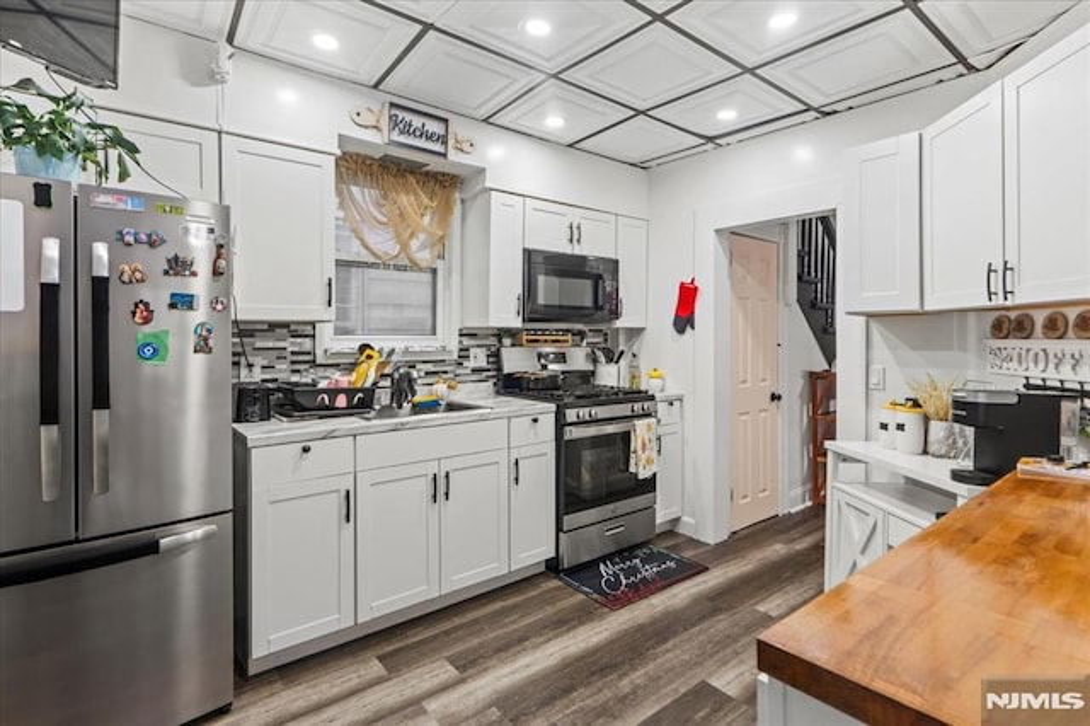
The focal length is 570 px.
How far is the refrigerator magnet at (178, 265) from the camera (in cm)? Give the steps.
Endpoints: (162, 270), (198, 271)
Actual span ≈ 12.1 cm
Apparent span = √((198 − 162)² + (271 − 270)²) = 36 px
Depth = focal length × actual span / apparent span = 570 × 12.1 / 36 = 191.6 cm
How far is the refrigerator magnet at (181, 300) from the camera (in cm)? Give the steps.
Endpoints: (168, 301), (198, 303)
Actual span ≈ 10.4 cm
Apparent span = √((198 − 168)² + (303 − 301)²) = 30 px
Depth = focal length × actual span / apparent span = 570 × 10.4 / 30 = 197.6 cm
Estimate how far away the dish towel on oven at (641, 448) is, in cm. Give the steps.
Endpoints: (646, 418), (642, 479)
Actual span ≈ 38.0 cm
Apparent span = √((646 − 642)² + (479 − 418)²) = 61 px
Depth = focal length × actual span / apparent span = 570 × 38.0 / 61 = 355.1 cm
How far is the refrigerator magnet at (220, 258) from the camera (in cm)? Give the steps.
Endpoints: (221, 243), (218, 277)
Actual span ≈ 12.5 cm
Apparent span = √((221 − 218)² + (277 − 243)²) = 34 px
Depth = focal length × actual span / apparent span = 570 × 12.5 / 34 = 209.6 cm
